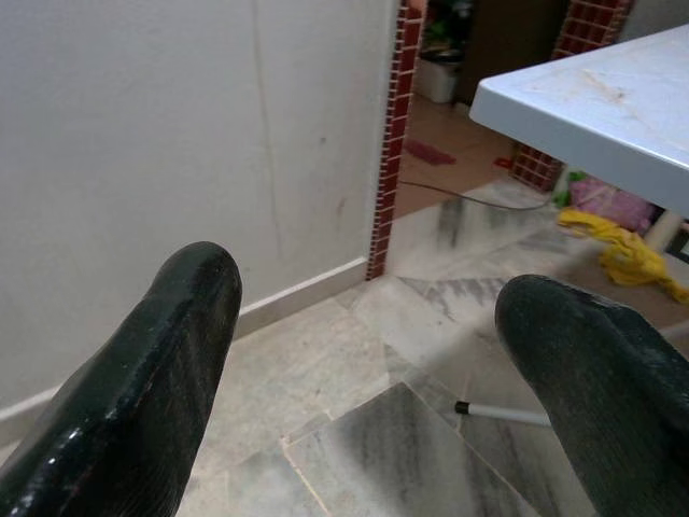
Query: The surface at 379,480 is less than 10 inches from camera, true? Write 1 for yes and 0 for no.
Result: 0
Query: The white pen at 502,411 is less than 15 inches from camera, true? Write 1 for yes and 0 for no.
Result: 0
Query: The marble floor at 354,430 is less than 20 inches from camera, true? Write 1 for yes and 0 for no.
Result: 0
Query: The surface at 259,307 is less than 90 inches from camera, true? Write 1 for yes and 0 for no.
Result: 1
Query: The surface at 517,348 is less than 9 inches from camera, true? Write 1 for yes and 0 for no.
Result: 1
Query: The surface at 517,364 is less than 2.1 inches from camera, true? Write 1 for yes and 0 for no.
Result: 0
